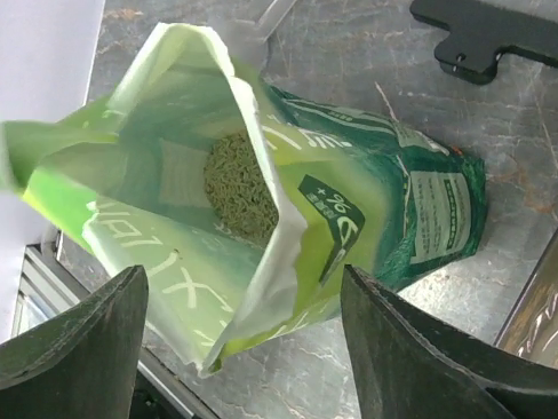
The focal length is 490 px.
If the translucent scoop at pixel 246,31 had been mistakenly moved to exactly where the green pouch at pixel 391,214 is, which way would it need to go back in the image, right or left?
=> left
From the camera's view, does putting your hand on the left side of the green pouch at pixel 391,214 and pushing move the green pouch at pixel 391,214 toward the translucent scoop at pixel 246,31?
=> no
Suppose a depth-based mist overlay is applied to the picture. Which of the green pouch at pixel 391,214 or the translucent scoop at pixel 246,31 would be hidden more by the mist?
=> the translucent scoop
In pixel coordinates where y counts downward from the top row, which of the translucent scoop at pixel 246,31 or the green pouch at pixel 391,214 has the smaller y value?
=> the translucent scoop
